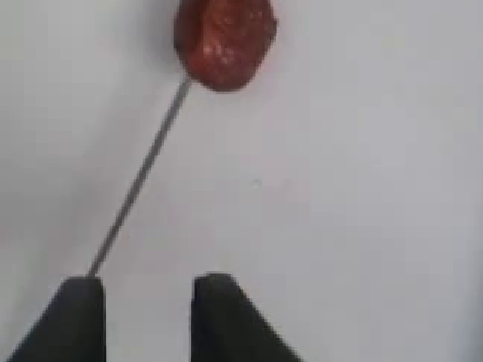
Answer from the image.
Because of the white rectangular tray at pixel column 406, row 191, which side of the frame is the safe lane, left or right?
Left.
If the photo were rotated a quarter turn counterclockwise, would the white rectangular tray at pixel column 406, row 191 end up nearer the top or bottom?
Top.
